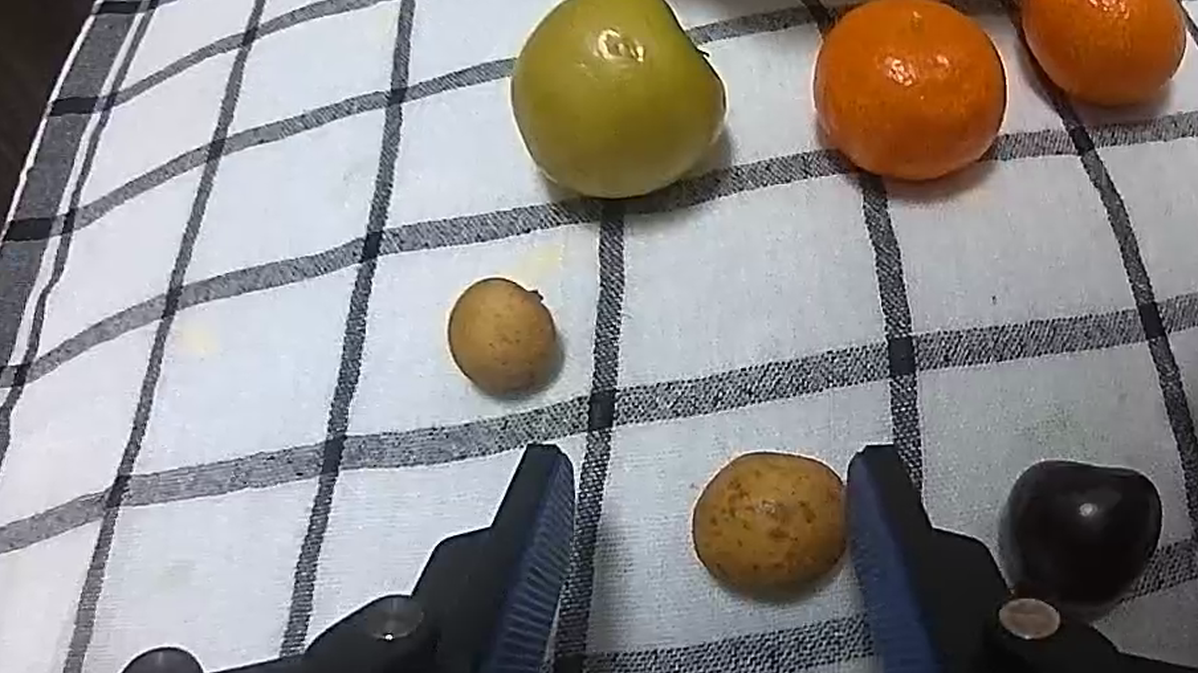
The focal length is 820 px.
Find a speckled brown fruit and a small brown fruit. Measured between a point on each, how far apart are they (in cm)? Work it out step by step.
Speckled brown fruit: pixel (770, 526), depth ≈ 12.8 cm
Small brown fruit: pixel (501, 334), depth ≈ 15.6 cm
Gap in the image plane ≈ 5.8 cm
Depth gap = 15.6 - 12.8 = 2.8 cm
Distance = √(gap in the image plane² + depth gap²) = √(5.8² + 2.8²) = 6.4 cm
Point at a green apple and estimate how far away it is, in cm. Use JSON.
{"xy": [615, 89], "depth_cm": 16.3}
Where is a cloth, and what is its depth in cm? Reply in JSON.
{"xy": [253, 154], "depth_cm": 21.0}
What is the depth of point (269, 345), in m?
0.175
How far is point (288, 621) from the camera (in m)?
0.138
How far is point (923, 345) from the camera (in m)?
0.165
